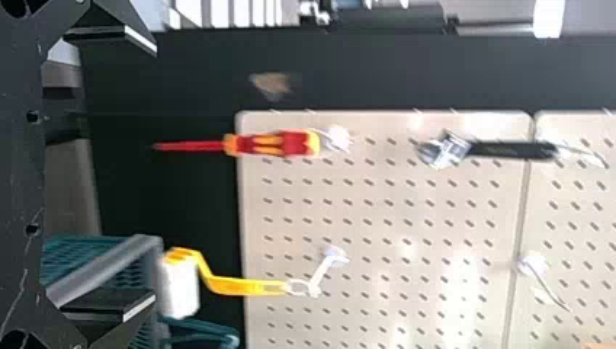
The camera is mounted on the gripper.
Input: which is nearer, the cream pegboard located at x=400, y=218 or the red-and-yellow screwdriver located at x=272, y=144
Output: Pretty sure it's the red-and-yellow screwdriver.
Input: Need the farther of the surface at x=268, y=98 and the white sleeve located at x=179, y=288 from the camera.
Output: The farther one is the surface at x=268, y=98.
Input: Could you estimate how far the surface at x=525, y=50 is from the camera? In mm, please.
Output: The camera is 437 mm from the surface at x=525, y=50.
Input: Work out how far the surface at x=577, y=47 is from the camera's viewpoint. In mm, please.
Output: The camera is 430 mm from the surface at x=577, y=47.
